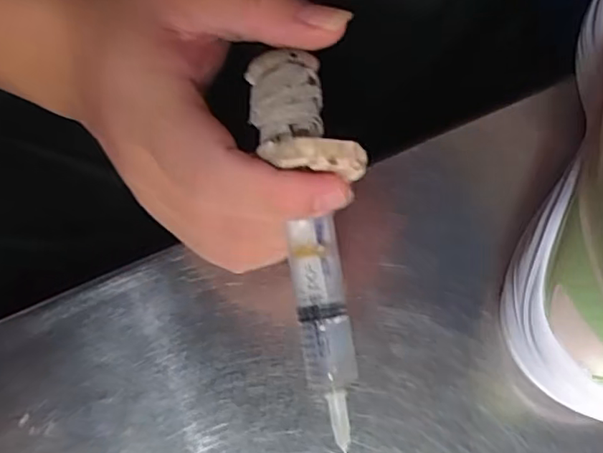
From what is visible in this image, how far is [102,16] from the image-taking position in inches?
7.92

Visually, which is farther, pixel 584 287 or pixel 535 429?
pixel 535 429

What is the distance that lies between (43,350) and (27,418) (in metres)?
0.028

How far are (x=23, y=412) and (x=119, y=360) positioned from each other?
4.4 cm

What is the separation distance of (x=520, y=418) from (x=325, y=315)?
0.110 metres

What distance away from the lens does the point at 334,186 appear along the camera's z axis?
0.172m

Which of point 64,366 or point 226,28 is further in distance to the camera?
point 64,366

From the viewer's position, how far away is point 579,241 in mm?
196

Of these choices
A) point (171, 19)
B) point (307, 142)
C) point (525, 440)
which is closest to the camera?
point (307, 142)

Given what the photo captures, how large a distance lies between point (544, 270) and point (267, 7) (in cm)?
13.6

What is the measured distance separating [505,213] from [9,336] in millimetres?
225

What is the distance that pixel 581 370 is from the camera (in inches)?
7.84

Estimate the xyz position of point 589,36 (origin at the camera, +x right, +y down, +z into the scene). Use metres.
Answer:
(0.139, -0.092, 0.273)

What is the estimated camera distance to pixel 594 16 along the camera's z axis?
273 mm

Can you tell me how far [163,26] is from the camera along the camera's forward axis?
0.630ft

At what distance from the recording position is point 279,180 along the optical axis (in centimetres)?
16.9

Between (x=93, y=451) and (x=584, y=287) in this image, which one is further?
(x=93, y=451)

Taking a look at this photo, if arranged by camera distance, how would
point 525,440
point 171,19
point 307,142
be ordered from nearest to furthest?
point 307,142, point 171,19, point 525,440

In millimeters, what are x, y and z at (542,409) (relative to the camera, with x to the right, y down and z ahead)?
(99, 75, 234)

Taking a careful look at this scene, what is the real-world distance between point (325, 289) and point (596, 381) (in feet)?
0.335

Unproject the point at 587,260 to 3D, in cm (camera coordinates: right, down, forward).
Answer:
(9.5, 1.1, 18.8)

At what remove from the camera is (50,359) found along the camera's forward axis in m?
0.248

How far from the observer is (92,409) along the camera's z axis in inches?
9.45
